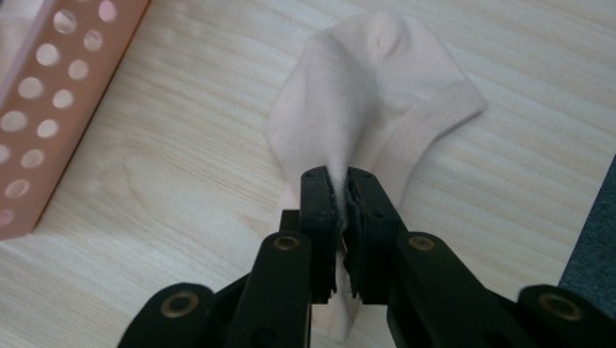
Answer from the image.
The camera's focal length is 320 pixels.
**The pale peach sock @ column 378, row 87 is how far from the camera (inches)?**
5.9 inches.

**Estimate the camera's range to pixel column 265, row 23. I need it in inches.**
6.4 inches.

**does the camera sit more than 10 inches from pixel column 198, row 226
Write 1 for yes and 0 for no.**
0

**Is pixel column 427, row 74 further away from the camera than pixel column 411, row 290? Write 1 for yes and 0 for no.**
1

**How far into the scene is pixel column 558, row 168, counting from the camera (inches)?**
5.8 inches.

**For this image, determine the depth of pixel column 141, row 161. I need it in inches.**
6.4 inches.

